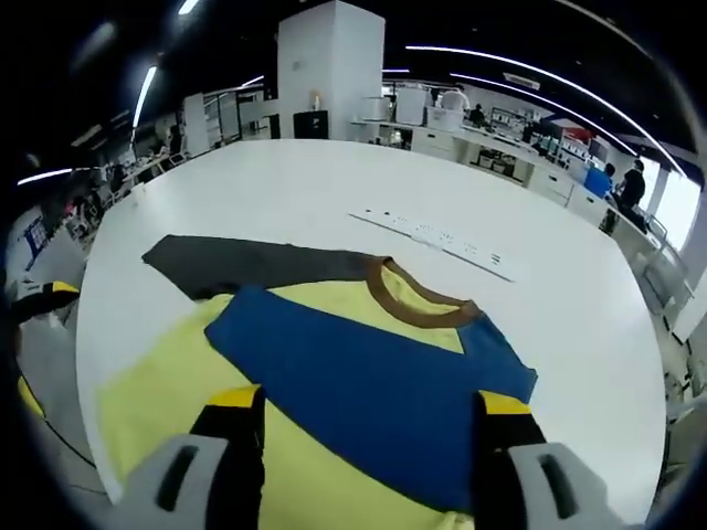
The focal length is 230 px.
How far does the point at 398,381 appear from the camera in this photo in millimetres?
183

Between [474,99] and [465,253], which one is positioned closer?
[465,253]

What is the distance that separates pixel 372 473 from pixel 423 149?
90.68 inches

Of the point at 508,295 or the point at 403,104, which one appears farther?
the point at 403,104

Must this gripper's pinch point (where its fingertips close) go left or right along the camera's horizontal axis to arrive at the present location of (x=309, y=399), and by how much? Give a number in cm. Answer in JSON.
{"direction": "left", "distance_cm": 5.5}

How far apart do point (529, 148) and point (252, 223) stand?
520.0 cm

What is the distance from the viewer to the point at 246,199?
461mm

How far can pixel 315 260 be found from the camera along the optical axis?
0.977 ft

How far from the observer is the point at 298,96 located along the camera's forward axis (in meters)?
2.005

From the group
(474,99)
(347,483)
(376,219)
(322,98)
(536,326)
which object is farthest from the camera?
(474,99)

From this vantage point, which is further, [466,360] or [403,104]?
[403,104]

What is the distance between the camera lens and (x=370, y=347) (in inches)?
8.13

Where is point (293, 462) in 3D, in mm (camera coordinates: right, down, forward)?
(-53, 133, 131)

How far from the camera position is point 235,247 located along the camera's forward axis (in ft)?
1.050

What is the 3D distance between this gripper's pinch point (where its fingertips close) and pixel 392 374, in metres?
0.064

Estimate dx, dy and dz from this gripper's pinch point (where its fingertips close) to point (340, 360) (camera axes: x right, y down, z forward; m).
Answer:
(-0.032, 0.011, 0.068)

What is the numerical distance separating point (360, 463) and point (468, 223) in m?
0.409

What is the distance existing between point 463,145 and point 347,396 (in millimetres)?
2642

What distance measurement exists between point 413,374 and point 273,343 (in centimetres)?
13.1

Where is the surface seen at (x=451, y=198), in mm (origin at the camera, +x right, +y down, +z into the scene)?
(196, -195, 478)

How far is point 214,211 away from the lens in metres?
0.426

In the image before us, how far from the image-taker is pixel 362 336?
0.215 m

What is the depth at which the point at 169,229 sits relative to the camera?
38.2 cm

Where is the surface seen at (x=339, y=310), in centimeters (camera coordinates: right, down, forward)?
(-2.6, 2.7, 23.8)

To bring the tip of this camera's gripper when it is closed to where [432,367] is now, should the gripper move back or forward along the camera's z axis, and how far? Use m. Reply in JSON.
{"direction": "forward", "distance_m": 0.065}

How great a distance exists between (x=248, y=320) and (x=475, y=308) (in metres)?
0.249

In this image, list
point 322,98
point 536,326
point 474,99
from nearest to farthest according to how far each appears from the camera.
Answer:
point 536,326, point 322,98, point 474,99
